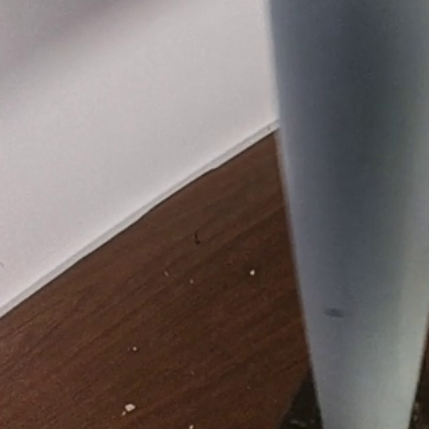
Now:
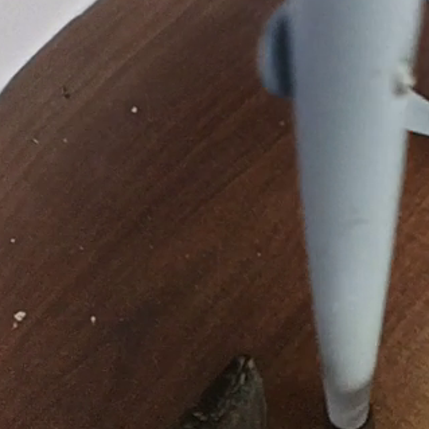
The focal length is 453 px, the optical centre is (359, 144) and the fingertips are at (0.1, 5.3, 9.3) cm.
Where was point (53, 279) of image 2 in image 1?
[164, 389]
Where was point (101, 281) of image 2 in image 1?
[203, 402]
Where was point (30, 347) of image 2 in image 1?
out of view
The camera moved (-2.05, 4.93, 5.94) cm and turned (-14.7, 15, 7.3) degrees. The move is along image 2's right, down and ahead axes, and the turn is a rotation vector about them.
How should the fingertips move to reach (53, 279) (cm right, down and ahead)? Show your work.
Match in image 1: (164, 389)
Lens distortion: too large to triangulate
Depth by eye ≈ 19.7 cm
Right of the camera ≈ -16.4 cm
Down from the camera ≈ 7.2 cm
Offset = (right, down, depth) - fingertips = (-16.4, 7.2, 19.7) - (0.1, 5.3, 9.3) = (-16.5, 1.9, 10.4) cm
Is that point where the fingertips would close? no
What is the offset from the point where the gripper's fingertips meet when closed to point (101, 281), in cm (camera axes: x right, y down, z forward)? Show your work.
Match in image 1: (203, 402)
Lens distortion: too large to triangulate
Depth by eye ≈ 19.4 cm
Right of the camera ≈ -12.9 cm
Down from the camera ≈ 6.9 cm
Offset = (right, down, depth) - fingertips = (-12.9, 6.9, 19.4) - (0.1, 5.3, 9.3) = (-13.0, 1.6, 10.1) cm
Is that point where the fingertips would close? no
